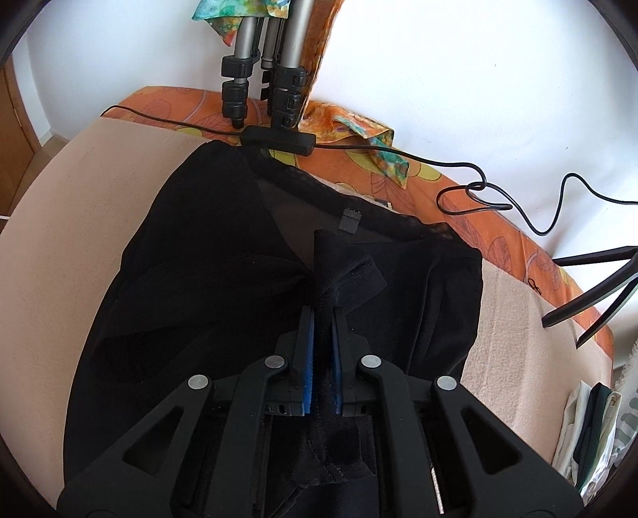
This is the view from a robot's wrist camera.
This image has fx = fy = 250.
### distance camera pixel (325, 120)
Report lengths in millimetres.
About 209 mm.

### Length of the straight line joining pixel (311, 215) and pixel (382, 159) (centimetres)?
Just about 9.3 cm.

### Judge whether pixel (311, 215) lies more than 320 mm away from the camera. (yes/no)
no

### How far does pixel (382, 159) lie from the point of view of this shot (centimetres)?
The depth is 20.8 cm.

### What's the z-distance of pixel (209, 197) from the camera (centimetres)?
13.6 cm or so.

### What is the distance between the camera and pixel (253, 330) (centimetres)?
Depth: 12.2 cm.

